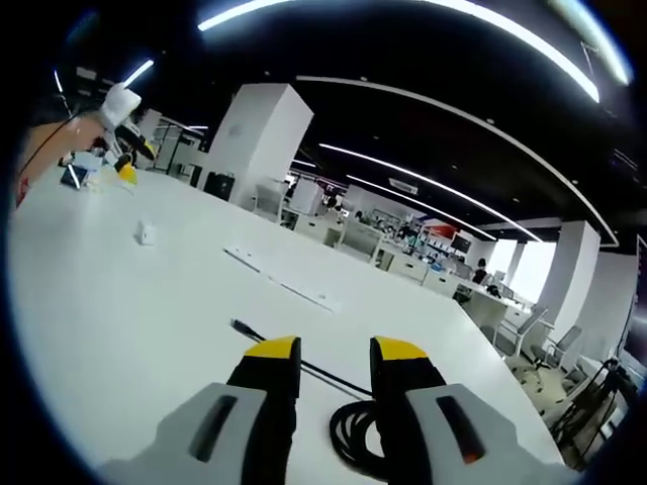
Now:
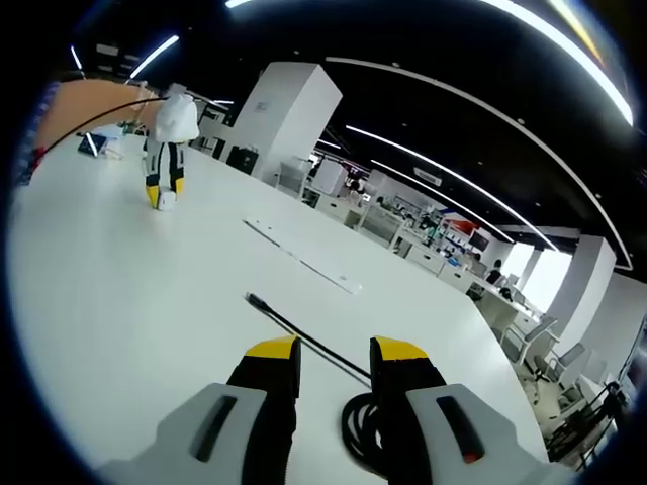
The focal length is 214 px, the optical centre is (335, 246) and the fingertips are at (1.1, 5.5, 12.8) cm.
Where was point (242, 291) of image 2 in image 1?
[226, 318]
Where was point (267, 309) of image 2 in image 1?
[252, 333]
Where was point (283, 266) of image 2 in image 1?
[264, 291]
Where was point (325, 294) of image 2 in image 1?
[306, 314]
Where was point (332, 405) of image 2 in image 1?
[319, 416]
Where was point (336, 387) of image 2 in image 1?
[321, 398]
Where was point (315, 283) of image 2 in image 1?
[297, 304]
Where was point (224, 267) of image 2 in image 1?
[209, 296]
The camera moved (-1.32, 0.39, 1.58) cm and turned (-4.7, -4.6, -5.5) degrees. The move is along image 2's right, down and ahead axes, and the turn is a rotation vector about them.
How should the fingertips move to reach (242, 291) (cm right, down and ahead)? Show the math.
Match in image 1: (226, 318)
Lens distortion: too large to triangulate
Estimated depth: about 24.0 cm
Right of the camera: about -11.5 cm
Down from the camera: about 5.6 cm
From the fingertips = (right, down, depth) - fingertips = (-11.5, 5.6, 24.0) - (1.1, 5.5, 12.8) = (-12.6, 0.1, 11.2) cm
Between the fingers? no
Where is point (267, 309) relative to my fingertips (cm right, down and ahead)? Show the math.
Match in image 1: (252, 333)
Lens distortion: too large to triangulate
Estimated depth: about 22.9 cm
Right of the camera: about -7.8 cm
Down from the camera: about 7.3 cm
From the fingertips = (right, down, depth) - fingertips = (-7.8, 7.3, 22.9) - (1.1, 5.5, 12.8) = (-8.9, 1.8, 10.1) cm
Between the fingers? no
